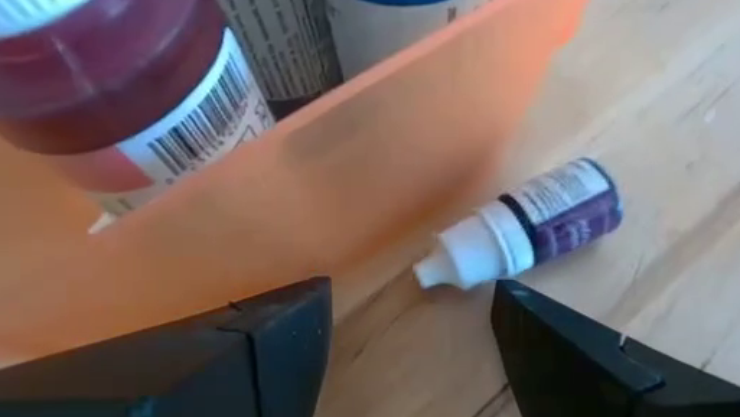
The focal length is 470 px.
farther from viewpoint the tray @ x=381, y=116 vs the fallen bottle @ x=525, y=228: the fallen bottle
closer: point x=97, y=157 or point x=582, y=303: point x=97, y=157
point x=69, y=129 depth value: 2.6 inches
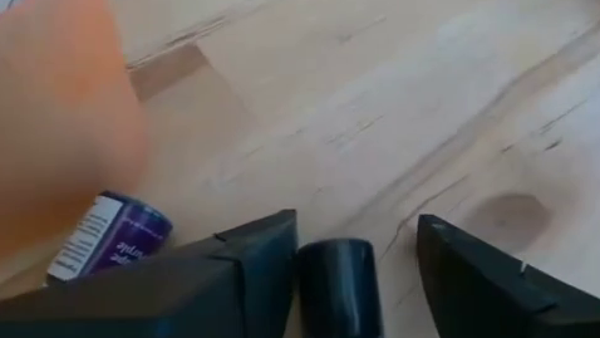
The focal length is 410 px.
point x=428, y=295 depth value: 3.4 inches
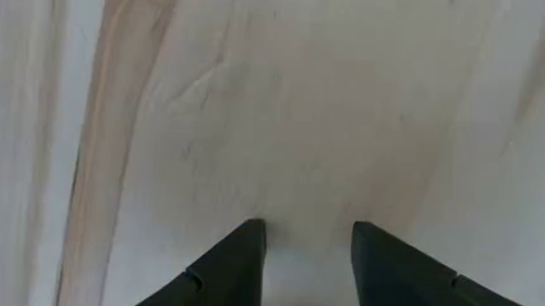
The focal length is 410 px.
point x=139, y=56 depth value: 3.7 inches
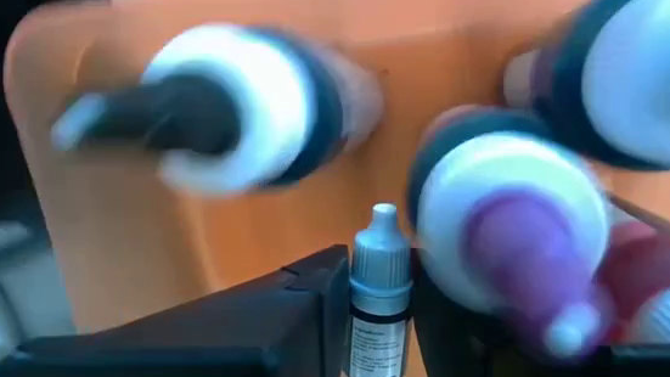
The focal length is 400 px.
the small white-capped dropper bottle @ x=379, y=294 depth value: 3.6 inches
